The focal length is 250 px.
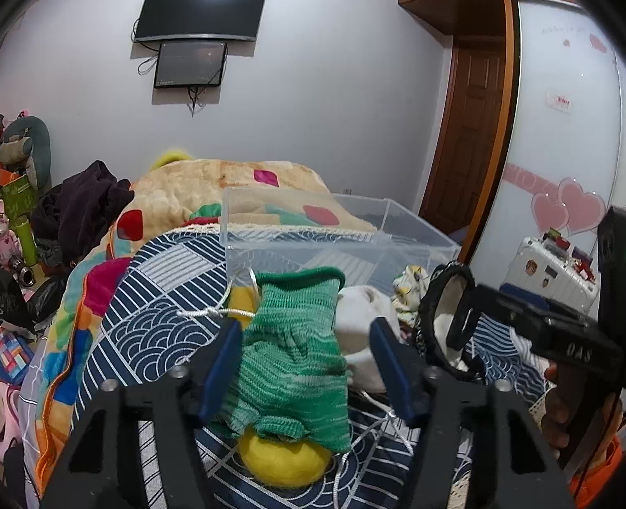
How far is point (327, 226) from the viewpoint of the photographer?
0.395 metres

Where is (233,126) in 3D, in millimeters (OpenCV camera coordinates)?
(-477, -774, 1339)

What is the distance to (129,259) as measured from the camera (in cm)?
42.0

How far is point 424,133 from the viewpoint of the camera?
1.967m

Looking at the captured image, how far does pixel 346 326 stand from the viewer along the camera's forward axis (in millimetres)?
147

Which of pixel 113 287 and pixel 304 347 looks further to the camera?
pixel 113 287

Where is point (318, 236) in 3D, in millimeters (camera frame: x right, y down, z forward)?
(8, -28, 387)

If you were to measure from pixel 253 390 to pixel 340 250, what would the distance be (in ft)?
0.449

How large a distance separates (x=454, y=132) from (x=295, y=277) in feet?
7.578

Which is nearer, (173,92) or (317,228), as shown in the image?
(317,228)

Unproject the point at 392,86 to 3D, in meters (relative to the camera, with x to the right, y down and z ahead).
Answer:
(0.626, -1.315, 1.602)

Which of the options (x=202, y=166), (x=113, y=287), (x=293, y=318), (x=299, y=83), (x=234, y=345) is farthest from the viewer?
(x=299, y=83)

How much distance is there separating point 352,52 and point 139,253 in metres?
1.838

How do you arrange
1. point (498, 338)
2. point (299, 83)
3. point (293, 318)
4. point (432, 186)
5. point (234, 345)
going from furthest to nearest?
point (432, 186)
point (299, 83)
point (498, 338)
point (293, 318)
point (234, 345)

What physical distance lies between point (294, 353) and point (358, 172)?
195.6 centimetres

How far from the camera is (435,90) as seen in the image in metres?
1.767

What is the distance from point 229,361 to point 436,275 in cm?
16.0

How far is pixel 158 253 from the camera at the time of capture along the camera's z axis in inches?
10.66

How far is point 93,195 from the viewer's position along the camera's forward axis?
46.5 cm

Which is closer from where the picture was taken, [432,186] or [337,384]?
[337,384]

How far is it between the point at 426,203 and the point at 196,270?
2.349 meters

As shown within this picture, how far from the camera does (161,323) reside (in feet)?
0.599

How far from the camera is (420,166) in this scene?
215.1cm
